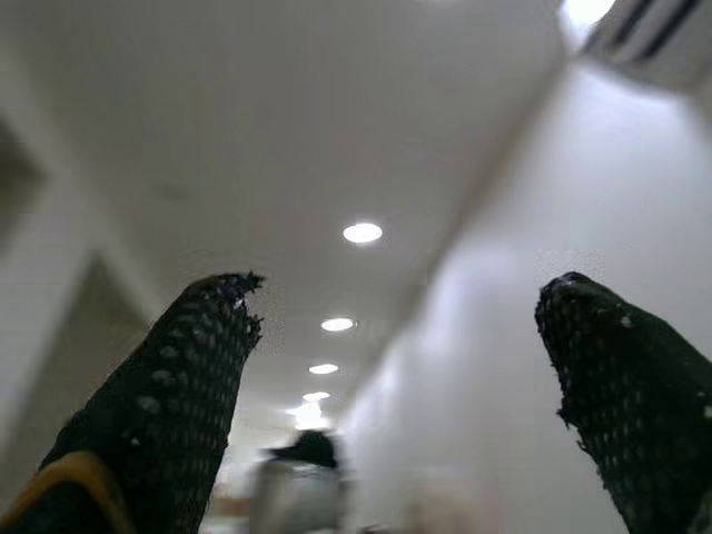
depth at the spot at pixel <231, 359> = 0.086 m
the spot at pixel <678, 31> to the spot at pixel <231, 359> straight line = 1.008 m
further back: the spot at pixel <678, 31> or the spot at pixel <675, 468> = the spot at pixel <678, 31>
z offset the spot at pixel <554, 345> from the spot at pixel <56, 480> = 0.029 m
